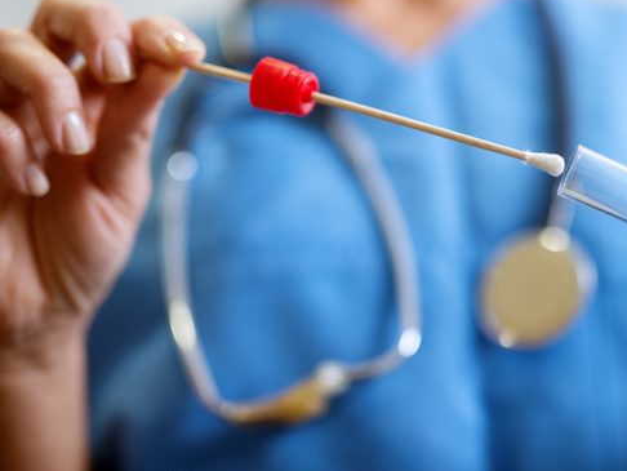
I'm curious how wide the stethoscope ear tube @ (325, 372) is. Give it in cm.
12.5 cm

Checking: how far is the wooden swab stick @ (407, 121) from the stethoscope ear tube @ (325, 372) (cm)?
15.2 cm

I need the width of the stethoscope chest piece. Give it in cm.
4.3 cm

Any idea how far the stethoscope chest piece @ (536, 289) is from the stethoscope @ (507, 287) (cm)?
1.3 cm

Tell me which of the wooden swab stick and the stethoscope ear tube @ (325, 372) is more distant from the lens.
the stethoscope ear tube

